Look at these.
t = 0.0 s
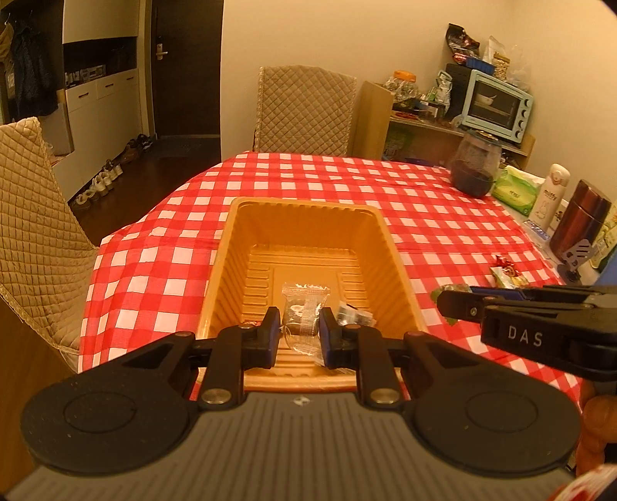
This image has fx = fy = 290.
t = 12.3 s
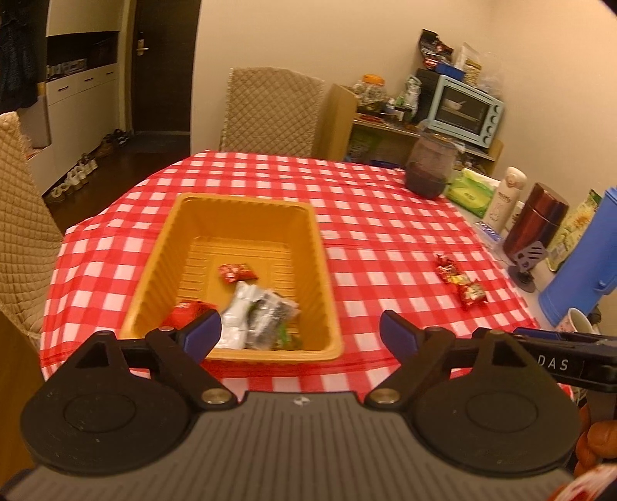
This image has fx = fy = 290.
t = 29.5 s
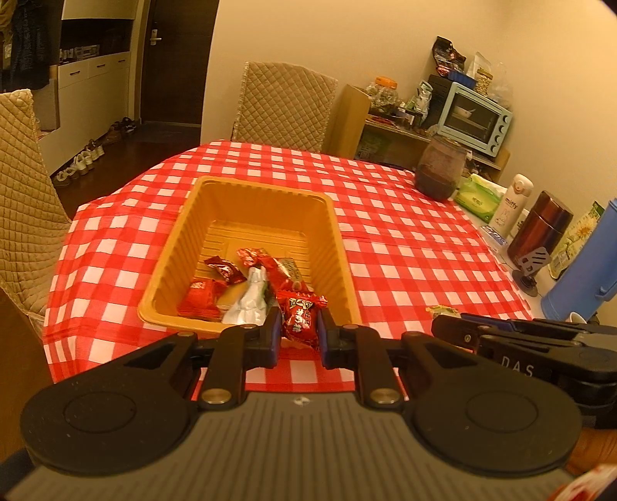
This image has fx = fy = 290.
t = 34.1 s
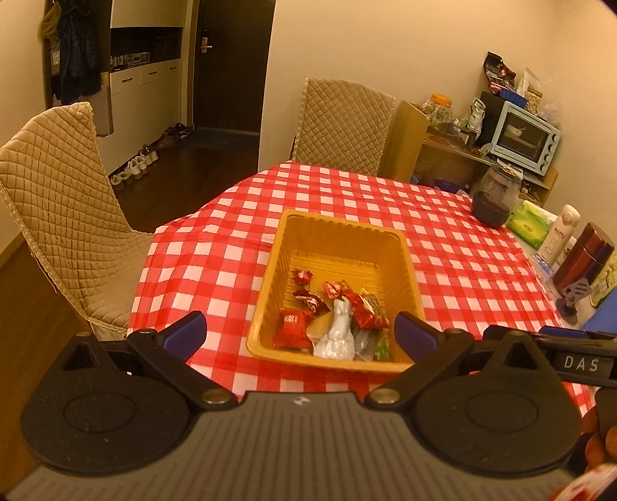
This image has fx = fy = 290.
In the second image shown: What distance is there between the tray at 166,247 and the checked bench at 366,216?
about 40.7 centimeters
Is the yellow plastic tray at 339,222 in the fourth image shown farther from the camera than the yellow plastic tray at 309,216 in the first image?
yes
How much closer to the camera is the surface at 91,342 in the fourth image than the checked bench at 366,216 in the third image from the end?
52.1 centimeters
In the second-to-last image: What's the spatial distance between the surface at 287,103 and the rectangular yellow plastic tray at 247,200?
about 95.9 centimeters
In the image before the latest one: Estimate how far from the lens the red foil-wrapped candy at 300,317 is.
about 14.7 centimeters
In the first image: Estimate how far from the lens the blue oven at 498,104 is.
about 109.9 centimeters
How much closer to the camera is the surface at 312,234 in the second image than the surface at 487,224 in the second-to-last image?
32.5 centimeters
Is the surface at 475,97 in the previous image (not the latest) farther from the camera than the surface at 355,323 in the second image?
yes
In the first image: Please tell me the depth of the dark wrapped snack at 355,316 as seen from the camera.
about 31.4 centimeters
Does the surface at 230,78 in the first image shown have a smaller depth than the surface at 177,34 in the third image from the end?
yes
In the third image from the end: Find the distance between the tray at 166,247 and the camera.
about 33.9 centimeters
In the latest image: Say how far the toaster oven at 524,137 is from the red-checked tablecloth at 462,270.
about 119.7 centimeters
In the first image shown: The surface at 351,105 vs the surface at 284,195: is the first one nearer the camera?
no
